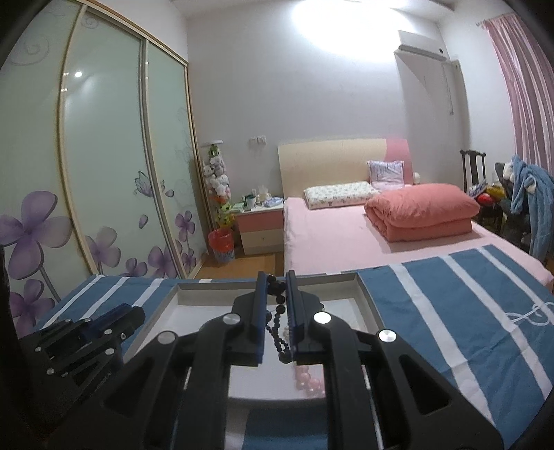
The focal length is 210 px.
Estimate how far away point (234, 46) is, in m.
1.709
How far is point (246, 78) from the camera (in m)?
1.845
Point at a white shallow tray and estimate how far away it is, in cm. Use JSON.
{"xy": [189, 305], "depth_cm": 33.7}
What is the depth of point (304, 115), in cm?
195.6
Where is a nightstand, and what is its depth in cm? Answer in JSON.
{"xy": [260, 225], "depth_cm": 199.2}
